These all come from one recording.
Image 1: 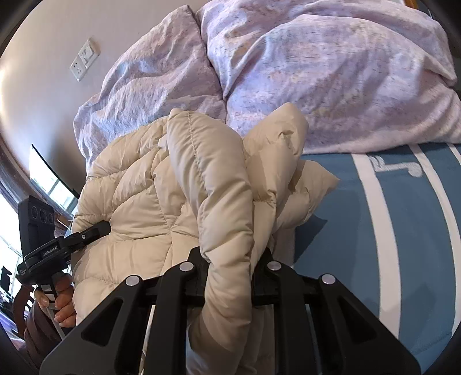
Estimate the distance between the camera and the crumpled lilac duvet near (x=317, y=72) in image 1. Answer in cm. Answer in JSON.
{"result_cm": 18}

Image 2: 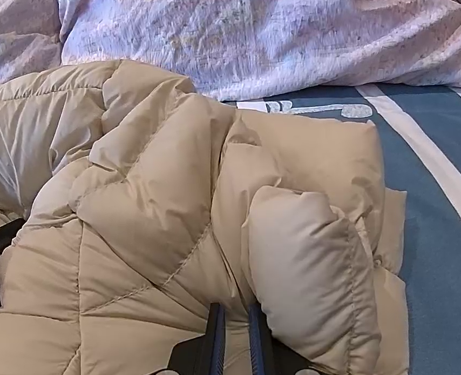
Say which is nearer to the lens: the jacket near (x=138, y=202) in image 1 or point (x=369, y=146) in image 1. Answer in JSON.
{"result": "jacket near (x=138, y=202) in image 1"}

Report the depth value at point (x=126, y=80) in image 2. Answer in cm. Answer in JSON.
{"result_cm": 14}

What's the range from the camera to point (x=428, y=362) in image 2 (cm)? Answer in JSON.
{"result_cm": 11}

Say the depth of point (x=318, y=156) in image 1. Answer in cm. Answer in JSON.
{"result_cm": 27}

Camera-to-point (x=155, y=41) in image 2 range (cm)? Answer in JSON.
{"result_cm": 32}

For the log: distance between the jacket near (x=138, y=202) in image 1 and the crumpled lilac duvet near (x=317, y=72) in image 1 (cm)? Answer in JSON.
{"result_cm": 27}

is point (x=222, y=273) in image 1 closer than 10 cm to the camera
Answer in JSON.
{"result": true}

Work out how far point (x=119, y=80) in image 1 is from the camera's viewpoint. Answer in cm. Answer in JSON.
{"result_cm": 30}

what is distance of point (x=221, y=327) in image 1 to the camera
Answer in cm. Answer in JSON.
{"result_cm": 5}

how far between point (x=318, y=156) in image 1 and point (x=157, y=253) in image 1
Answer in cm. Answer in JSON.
{"result_cm": 27}

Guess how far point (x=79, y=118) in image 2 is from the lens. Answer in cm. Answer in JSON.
{"result_cm": 14}

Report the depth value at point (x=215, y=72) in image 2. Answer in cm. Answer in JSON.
{"result_cm": 33}

